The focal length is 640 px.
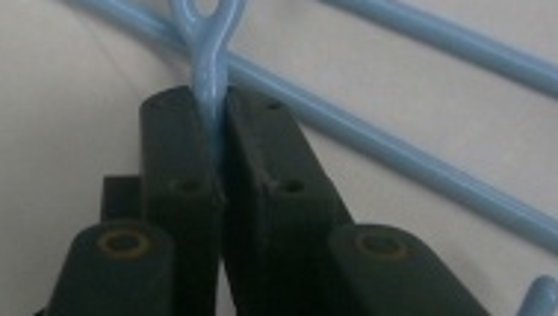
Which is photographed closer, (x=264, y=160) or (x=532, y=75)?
(x=264, y=160)

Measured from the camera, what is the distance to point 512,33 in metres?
0.126

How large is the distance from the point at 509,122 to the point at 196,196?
0.244 ft

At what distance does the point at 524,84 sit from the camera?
0.127 meters

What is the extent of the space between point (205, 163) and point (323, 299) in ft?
0.067

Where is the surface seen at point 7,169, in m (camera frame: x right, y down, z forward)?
(-0.049, 0.002, 0.111)

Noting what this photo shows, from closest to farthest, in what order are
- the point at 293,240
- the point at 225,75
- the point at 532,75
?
1. the point at 293,240
2. the point at 225,75
3. the point at 532,75

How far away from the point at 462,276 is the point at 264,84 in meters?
0.050

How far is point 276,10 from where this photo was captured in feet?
0.389

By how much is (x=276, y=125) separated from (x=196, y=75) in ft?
0.063

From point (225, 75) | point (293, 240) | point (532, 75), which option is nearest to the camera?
point (293, 240)

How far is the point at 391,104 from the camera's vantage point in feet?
0.403

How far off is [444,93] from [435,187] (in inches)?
0.68

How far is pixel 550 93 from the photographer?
0.127 metres

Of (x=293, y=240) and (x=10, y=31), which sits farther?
(x=10, y=31)

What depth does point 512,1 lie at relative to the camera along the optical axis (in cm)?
12.6

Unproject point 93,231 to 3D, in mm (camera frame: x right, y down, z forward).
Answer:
(-20, 8, 68)

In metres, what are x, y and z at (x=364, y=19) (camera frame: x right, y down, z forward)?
(0.015, -0.026, 0.122)

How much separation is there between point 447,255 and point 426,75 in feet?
0.108

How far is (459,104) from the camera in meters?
0.125

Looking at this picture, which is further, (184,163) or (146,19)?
(146,19)

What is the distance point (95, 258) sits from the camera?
0.064 m

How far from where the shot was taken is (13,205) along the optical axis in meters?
0.112
